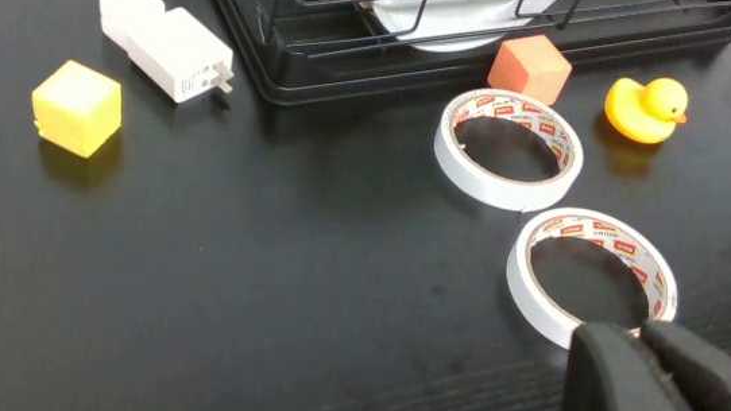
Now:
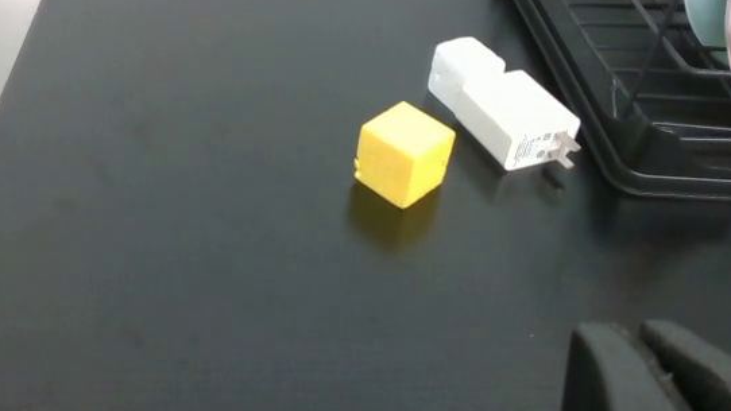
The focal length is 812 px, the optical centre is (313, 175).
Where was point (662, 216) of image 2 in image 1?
[306, 121]
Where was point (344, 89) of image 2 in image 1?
[21, 45]
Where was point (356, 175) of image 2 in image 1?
[40, 133]
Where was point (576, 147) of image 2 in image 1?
[231, 74]
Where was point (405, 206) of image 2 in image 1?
[87, 156]
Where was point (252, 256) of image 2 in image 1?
out of view
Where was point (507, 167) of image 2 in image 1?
[177, 100]
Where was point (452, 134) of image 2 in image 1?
[118, 86]
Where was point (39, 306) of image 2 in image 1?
out of view
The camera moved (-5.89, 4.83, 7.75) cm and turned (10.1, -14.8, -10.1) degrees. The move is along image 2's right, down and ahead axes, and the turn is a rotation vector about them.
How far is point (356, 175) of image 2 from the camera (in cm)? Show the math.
In image 1: (40, 133)
Lens distortion: small
Without the rotation = (40, 133) rotated by (-10.1, 14.8, 10.1) degrees = (257, 248)
Shift in x = 257 - 356 = -99 px
Pixels from centre = 257 - 313 = -56 px
Depth = (focal length × move right - pixels from centre × move ahead) / shift = (812 × (-5.89) - (-56) × 7.75) / (-99) = (-4782.68 - (-434)) / (-99) = -4348.68 / (-99) = 43.9 cm
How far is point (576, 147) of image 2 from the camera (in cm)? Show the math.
In image 1: (231, 74)
Lens distortion: small
Without the rotation = (231, 74) rotated by (-10.1, 14.8, 10.1) degrees = (448, 223)
Shift in x = 448 - 576 = -128 px
Pixels from centre = 448 - 313 = 135 px
Depth = (focal length × move right - pixels from centre × move ahead) / shift = (812 × (-5.89) - 135 × 7.75) / (-128) = (-4782.68 - 1046.25) / (-128) = -5828.93 / (-128) = 45.5 cm
